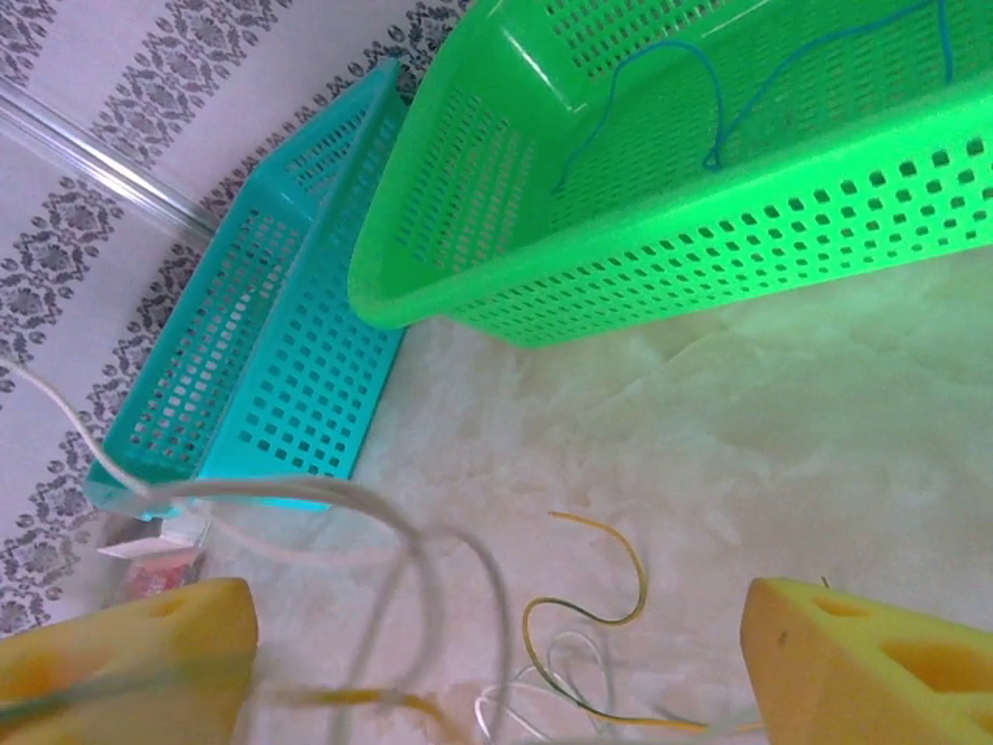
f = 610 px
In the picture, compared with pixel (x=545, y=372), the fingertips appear lower.
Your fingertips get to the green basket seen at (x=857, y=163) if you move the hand 8.7 centimeters to the right, 5.6 centimeters up and 8.5 centimeters forward.
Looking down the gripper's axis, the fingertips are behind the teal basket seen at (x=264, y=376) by 25.1 centimeters.
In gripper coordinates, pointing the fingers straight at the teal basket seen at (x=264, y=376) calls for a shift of 13.4 centimeters to the left and 8.0 centimeters down.
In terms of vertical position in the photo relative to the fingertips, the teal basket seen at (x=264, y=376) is further up.
